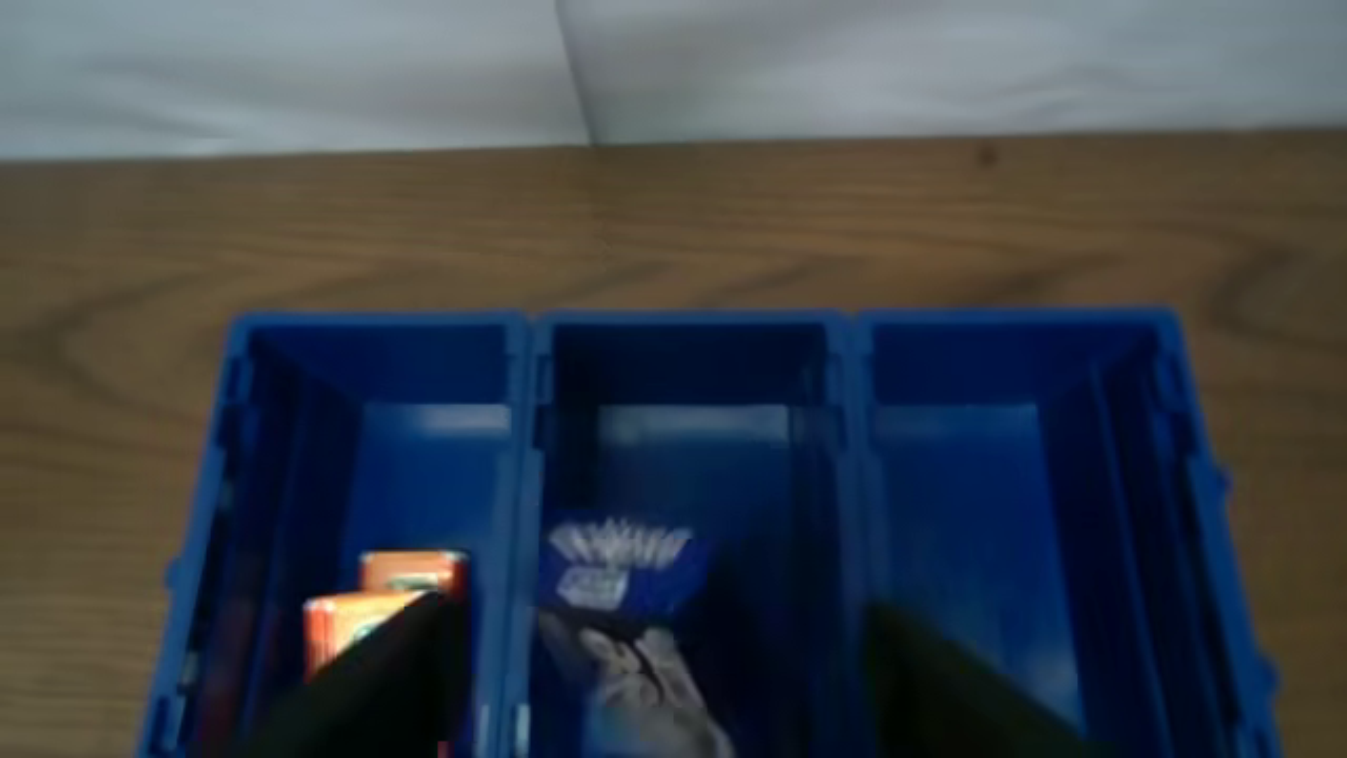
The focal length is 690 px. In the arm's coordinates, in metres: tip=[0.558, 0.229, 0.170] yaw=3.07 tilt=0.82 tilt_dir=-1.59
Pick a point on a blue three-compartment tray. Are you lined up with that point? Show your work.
Blue three-compartment tray: pixel (941, 462)
Going straight down, the gripper lands at: (697, 609)
Gap right in the image ~ 0.098 m
Gap up in the image ~ 0.059 m
Image right, in the arm's axes = (cos(yaw), sin(yaw)) = (cos(3.07), sin(3.07)) = (-0.997, 0.072)
Image up, in the arm's axes = (-sin(yaw), cos(yaw)) = (-0.072, -0.997)
Move = gap right * image right + gap up * image up = 0.098 * (-0.997, 0.072) + 0.059 * (-0.072, -0.997) = (-0.102, -0.052) m
New position = tip + move = (0.558, 0.229) + (-0.102, -0.052) = (0.456, 0.177) m
Length of the move = sqrt((-0.102)**2 + (-0.052)**2) = 0.114 m
Lined up (within 0.02 m)? 0.114 >= 0.02, so no
